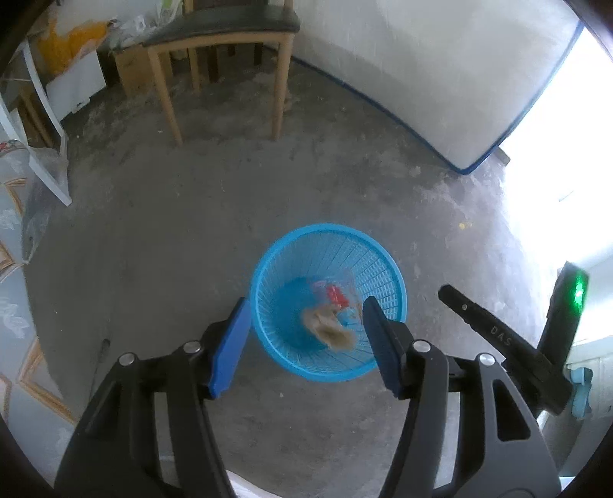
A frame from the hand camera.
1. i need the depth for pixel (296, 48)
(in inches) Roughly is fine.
Roughly 37 in.
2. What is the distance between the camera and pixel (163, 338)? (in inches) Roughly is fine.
Roughly 18 in.
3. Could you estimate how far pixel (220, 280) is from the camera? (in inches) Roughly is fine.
Roughly 21 in.
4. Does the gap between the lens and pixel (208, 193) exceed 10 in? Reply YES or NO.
YES.
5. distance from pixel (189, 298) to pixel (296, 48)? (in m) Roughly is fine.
Roughly 1.27 m.
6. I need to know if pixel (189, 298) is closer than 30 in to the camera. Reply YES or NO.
YES.
